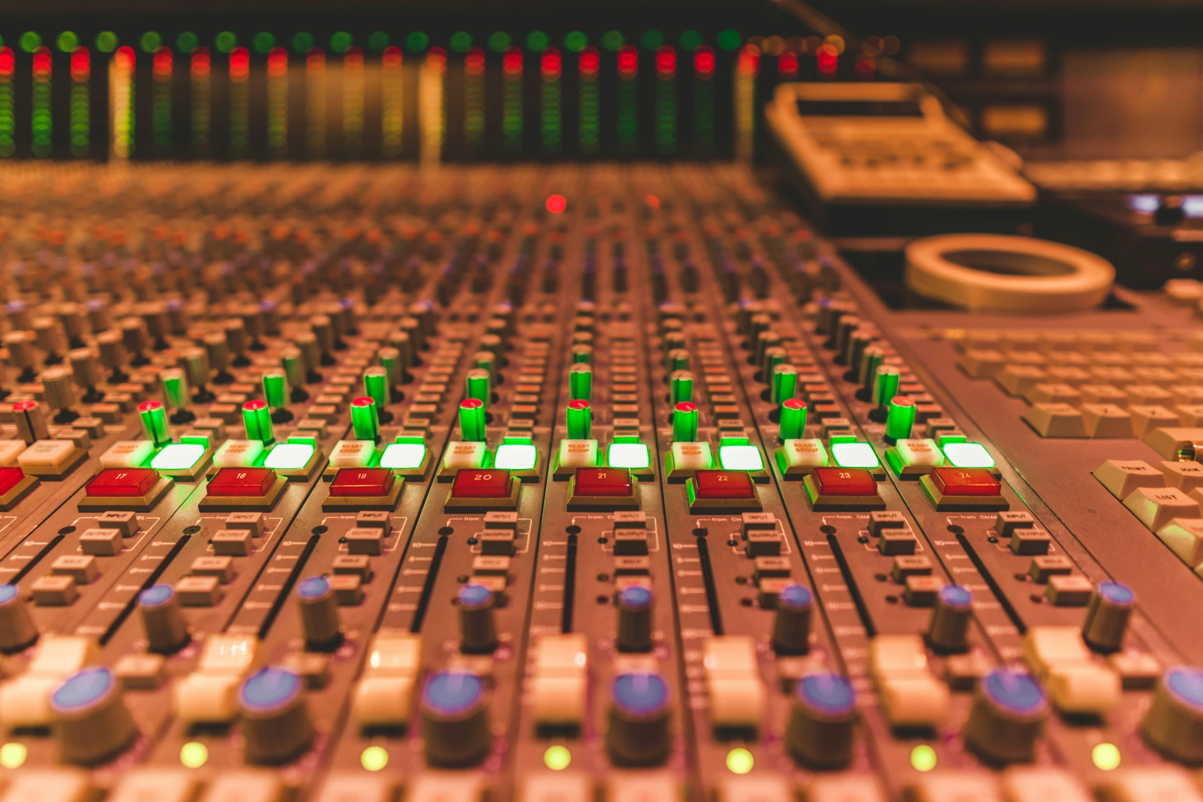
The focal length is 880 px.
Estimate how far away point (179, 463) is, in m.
0.27
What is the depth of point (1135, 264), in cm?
46.3
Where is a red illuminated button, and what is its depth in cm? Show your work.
Location: (123, 482)
Edge pixels: (88, 486), (158, 477)
Apparent span = √((158 − 88)² + (486 − 477)²) = 71 px
Actual span ≈ 2.1 cm
Distance = focal length × actual span ÷ apparent span = 880 × 2.1 ÷ 71 = 26.0 cm
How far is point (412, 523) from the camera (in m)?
0.25
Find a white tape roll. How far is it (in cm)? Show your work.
Location: (1006, 273)
Edge pixels: (907, 263), (1112, 280)
Apparent span = √((1112 − 907)² + (280 − 263)²) = 206 px
Actual span ≈ 10.5 cm
Distance = focal length × actual span ÷ apparent span = 880 × 10.5 ÷ 206 = 44.9 cm
